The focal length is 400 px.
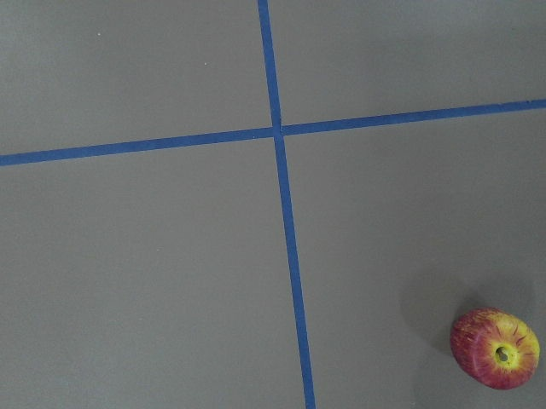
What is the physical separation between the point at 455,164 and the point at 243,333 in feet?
0.916

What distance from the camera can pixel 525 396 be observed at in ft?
1.362

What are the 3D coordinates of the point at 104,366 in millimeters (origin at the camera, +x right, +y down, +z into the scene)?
(-161, 154, 378)

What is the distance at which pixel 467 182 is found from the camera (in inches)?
16.42

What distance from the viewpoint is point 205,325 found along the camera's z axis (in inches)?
15.27

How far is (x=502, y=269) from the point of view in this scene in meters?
0.423

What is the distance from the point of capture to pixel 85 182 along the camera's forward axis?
0.374m

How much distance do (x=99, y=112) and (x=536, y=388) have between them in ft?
1.728

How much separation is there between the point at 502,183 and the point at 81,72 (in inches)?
17.26

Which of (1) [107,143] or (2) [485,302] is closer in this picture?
(1) [107,143]

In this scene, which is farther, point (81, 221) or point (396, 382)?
point (396, 382)

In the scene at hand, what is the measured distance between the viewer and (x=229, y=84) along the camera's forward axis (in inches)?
15.23

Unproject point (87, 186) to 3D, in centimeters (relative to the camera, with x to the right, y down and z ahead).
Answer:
(-17.5, -1.9, 37.4)

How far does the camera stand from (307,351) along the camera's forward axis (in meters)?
0.400

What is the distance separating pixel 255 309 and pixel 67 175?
22.1 cm

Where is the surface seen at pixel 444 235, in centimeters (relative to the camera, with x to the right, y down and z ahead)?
(18.0, 3.1, 41.6)

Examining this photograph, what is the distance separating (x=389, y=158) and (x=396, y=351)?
0.656 feet

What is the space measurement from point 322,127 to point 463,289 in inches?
8.93

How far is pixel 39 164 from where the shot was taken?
0.369 m

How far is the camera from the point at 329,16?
1.302 ft
